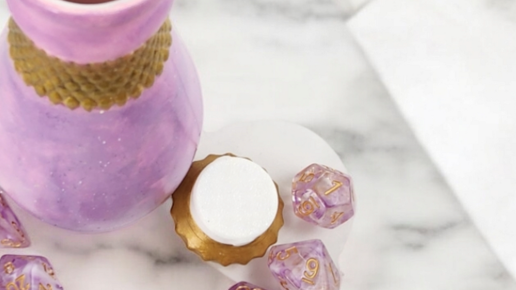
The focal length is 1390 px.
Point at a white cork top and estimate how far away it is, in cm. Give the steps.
Position in the image: (233, 200)
Edge pixels: (223, 156), (244, 244)
Size in the image = √((244 − 223)² + (244 − 156)²) = 90 px
Physical size ≈ 2.3 cm
Distance from the camera = focal length × physical size ÷ size in the image = 1390 × 2.3 ÷ 90 = 35.5 cm
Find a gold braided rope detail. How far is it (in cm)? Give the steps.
Position in the image: (89, 74)
Edge pixels: (16, 70), (161, 71)
Size in the image = √((161 − 16)² + (71 − 70)²) = 145 px
Physical size ≈ 3.2 cm
Distance from the camera = focal length × physical size ÷ size in the image = 1390 × 3.2 ÷ 145 = 30.7 cm
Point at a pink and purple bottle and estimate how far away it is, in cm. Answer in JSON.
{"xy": [89, 52], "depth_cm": 29.3}
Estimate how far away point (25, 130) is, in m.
0.32
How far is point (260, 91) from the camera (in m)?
0.40
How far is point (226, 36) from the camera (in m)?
0.41
